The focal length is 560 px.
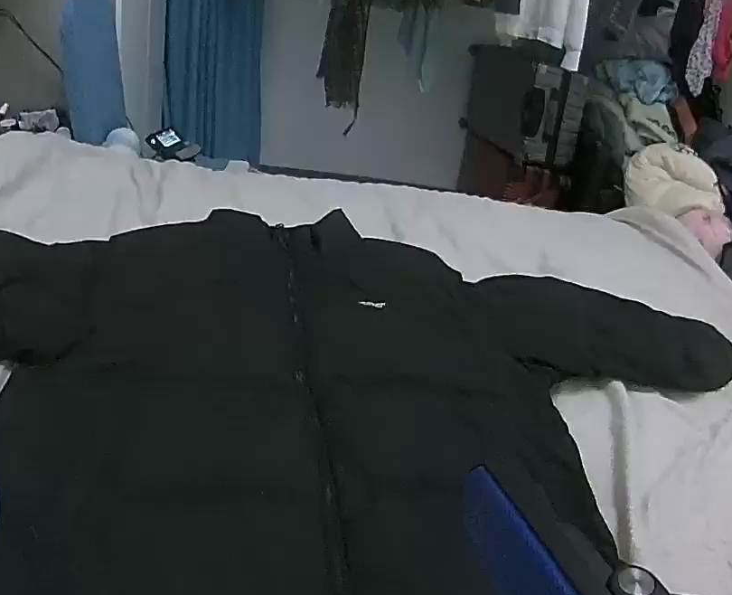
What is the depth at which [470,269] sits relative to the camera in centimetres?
89.9

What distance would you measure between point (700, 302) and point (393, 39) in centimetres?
185.0

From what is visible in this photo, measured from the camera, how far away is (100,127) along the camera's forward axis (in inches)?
49.21

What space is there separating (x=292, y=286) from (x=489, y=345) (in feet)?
0.838

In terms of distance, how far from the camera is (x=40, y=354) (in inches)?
19.64

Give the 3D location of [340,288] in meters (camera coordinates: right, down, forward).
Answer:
(-0.033, -0.012, 0.714)

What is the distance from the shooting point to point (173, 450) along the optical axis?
1.368 feet

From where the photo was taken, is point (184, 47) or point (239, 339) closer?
point (239, 339)

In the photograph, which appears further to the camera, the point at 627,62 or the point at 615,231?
the point at 627,62

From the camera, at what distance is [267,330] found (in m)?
0.610

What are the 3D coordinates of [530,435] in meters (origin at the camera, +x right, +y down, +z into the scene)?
(0.175, 0.139, 0.552)

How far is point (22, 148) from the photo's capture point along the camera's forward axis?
881 millimetres

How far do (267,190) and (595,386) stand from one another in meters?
0.678

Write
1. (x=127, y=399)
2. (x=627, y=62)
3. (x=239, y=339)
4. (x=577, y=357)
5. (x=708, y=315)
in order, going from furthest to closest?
1. (x=627, y=62)
2. (x=708, y=315)
3. (x=577, y=357)
4. (x=239, y=339)
5. (x=127, y=399)

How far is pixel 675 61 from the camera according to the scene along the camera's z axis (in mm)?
1821

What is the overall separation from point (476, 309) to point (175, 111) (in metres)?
1.944

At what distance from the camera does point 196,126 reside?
7.370 ft

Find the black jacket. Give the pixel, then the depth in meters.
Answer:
(242, 417), 0.469 meters

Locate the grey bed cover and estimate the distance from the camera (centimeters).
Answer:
(694, 462), 59.3 centimeters
